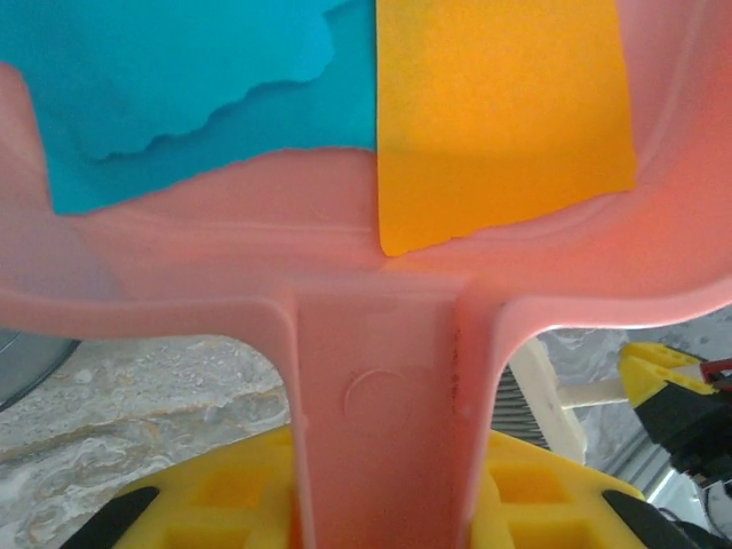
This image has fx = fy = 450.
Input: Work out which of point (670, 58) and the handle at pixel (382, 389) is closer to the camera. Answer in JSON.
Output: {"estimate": "handle at pixel (382, 389)"}
